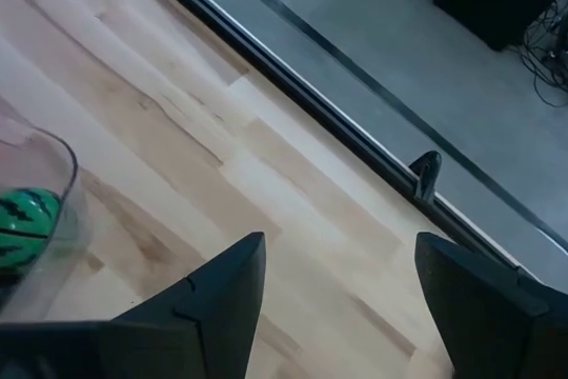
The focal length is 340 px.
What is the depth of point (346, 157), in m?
0.424
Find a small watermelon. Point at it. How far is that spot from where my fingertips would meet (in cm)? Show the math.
Where the fingertips would meet: pixel (351, 245), depth ≈ 10.9 cm
Small watermelon: pixel (20, 212), depth ≈ 23.2 cm
Ahead = object depth − fingertip depth = 23.2 − 10.9 = 12.3 cm
Right of the fingertips ≈ -21.4 cm
Down from the fingertips ≈ -0.1 cm
Straight-line distance = √(ahead² + right² + down²) = √(12.3² + (-21.4)² + (-0.1)²) = 24.7 cm
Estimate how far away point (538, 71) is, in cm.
243.7
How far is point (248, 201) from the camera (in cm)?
35.7
